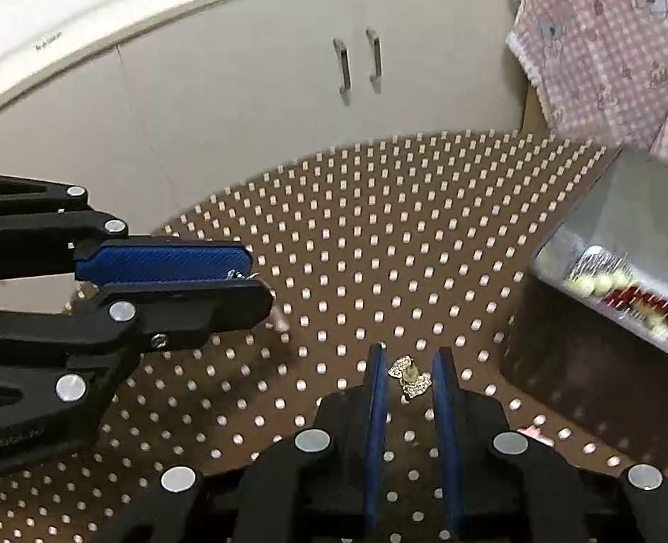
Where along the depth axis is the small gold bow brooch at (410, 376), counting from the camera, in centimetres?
Around 17.3 centimetres
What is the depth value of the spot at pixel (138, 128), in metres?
Around 0.584 metres
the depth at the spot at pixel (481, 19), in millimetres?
Around 775 millimetres
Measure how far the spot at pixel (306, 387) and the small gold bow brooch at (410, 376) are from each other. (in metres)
Around 0.043 metres
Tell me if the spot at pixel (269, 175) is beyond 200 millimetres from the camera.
Yes
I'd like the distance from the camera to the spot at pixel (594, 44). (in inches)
Around 27.6 inches
